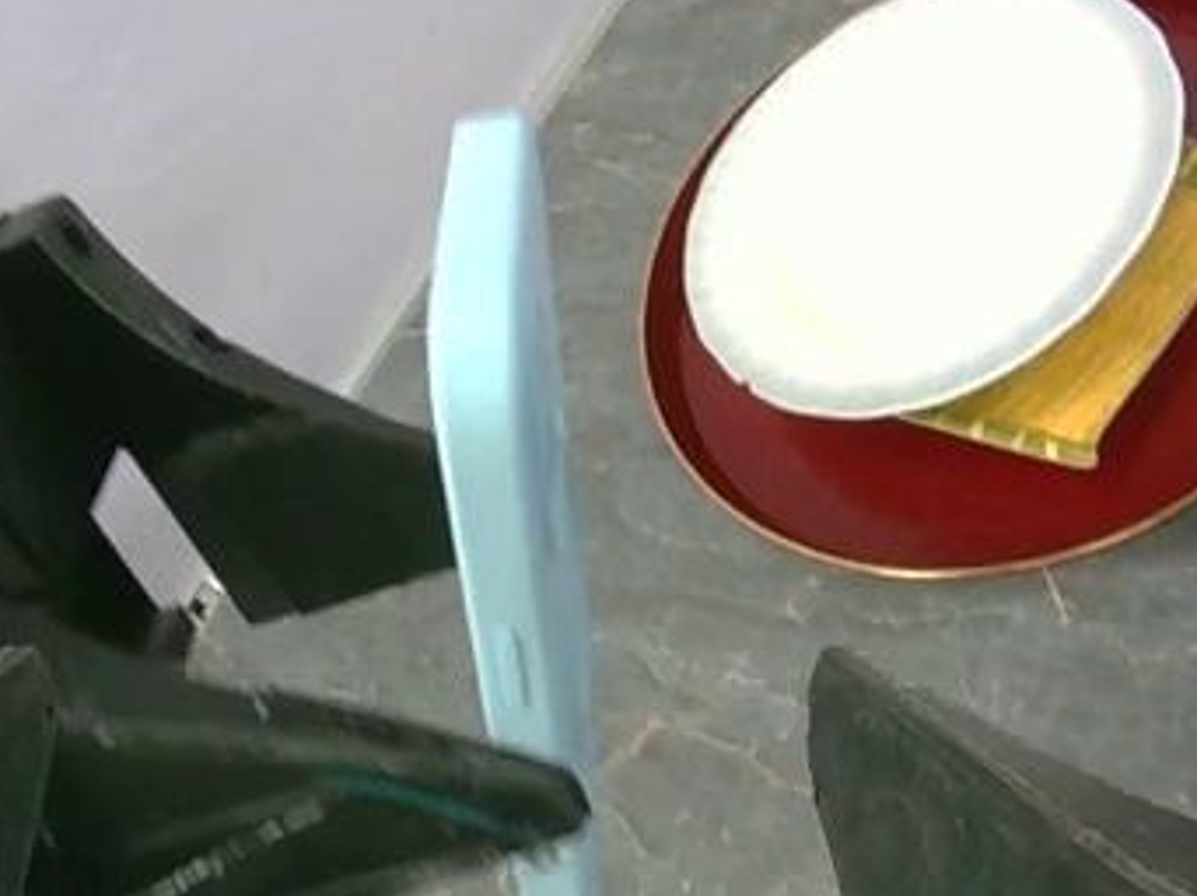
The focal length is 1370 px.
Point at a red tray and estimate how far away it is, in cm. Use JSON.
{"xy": [883, 498], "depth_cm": 57.0}
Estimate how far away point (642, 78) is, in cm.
75.8
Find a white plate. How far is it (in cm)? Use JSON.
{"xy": [953, 176], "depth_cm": 56.7}
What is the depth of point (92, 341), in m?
0.26
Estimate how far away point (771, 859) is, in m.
0.54
